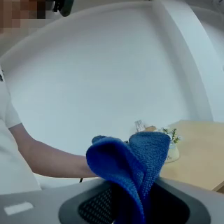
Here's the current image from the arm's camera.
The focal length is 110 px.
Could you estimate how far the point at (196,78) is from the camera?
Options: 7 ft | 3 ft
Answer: 3 ft
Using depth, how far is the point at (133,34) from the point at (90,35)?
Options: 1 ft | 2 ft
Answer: 2 ft
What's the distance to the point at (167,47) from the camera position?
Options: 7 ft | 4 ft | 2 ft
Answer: 4 ft
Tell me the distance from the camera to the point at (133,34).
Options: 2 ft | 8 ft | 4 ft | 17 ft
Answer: 4 ft
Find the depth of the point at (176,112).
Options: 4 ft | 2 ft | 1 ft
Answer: 4 ft
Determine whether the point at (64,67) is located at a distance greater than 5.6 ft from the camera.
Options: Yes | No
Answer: No
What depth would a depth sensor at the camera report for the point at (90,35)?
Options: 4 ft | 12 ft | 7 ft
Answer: 4 ft
